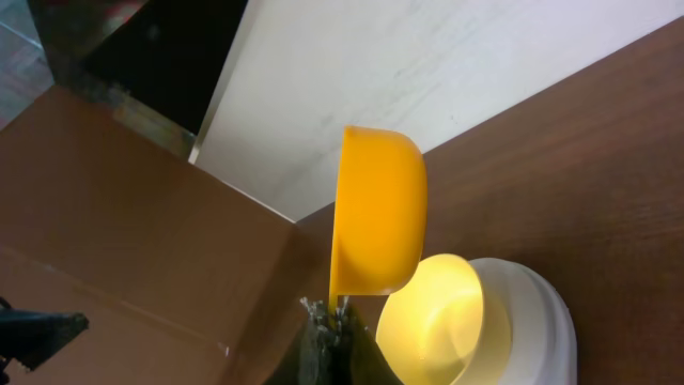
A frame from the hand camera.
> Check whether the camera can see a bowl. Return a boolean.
True
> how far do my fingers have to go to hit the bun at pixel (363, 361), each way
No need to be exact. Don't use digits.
Bun not visible
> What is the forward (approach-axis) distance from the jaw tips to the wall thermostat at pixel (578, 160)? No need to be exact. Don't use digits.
No wall thermostat in this image
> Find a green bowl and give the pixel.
Not found
